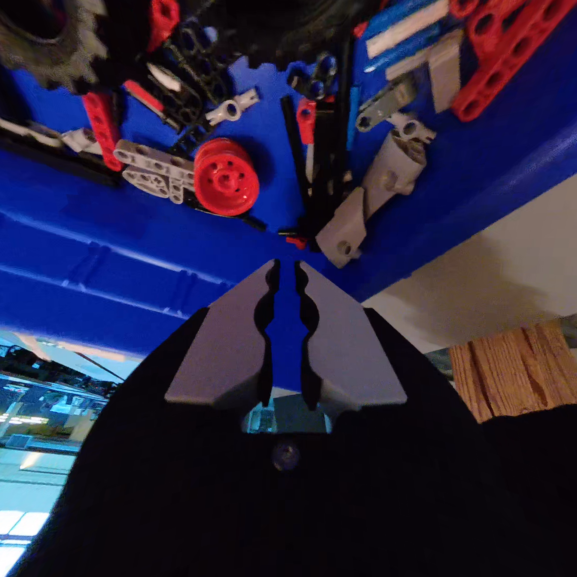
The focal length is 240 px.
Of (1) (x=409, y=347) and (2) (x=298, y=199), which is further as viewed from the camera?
(2) (x=298, y=199)

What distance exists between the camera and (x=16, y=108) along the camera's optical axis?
119 mm

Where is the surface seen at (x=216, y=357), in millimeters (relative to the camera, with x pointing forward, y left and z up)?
(76, 23, -22)

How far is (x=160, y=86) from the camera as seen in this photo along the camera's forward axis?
10.0cm

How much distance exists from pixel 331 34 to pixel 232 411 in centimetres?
10.9

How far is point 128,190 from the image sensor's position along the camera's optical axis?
0.146m

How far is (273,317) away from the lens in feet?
0.359

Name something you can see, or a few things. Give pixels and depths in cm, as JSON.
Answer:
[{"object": "red wheel hub", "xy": [226, 177], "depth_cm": 12.5}, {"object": "small red pin", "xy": [296, 240], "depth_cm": 17.0}, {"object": "grey connector", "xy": [368, 206], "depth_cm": 12.3}]

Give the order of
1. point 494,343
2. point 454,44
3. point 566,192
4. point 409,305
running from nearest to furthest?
point 454,44 < point 566,192 < point 409,305 < point 494,343

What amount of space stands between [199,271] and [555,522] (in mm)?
291

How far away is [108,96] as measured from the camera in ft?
0.366

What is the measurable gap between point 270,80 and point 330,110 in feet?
0.093

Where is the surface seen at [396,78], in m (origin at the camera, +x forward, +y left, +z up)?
(0.092, -0.041, 0.080)

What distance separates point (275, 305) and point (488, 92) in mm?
129

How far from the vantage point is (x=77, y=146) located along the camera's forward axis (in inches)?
5.08

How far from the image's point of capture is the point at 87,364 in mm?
807

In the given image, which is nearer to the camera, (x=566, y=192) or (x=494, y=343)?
(x=566, y=192)

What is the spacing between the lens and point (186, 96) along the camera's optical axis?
3.99 inches
